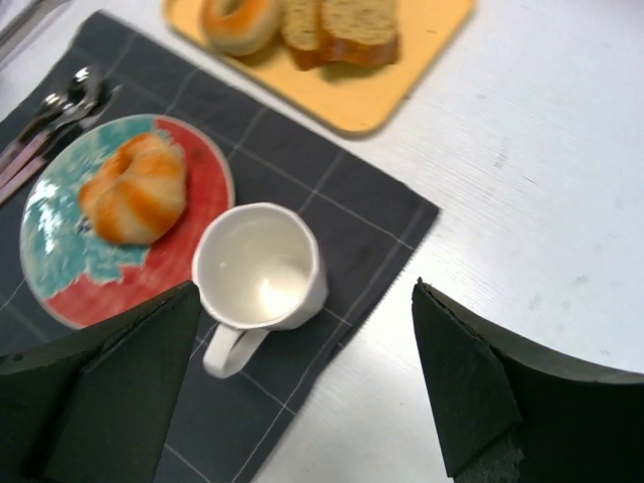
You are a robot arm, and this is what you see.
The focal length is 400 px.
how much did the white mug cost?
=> i can't tell what the mug cost from a photo.
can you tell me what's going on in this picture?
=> a dark gripper is over a white mug on a dark cloth, with a bread roll on a teal and red plate, some cutlery, and more bread on a yellow tray nearby.
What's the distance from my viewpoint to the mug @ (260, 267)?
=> 333mm
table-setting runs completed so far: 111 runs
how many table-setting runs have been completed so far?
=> 111 runs
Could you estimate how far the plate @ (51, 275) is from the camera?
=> 376mm
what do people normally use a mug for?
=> it's normally used for drinking things like coffee or tea.
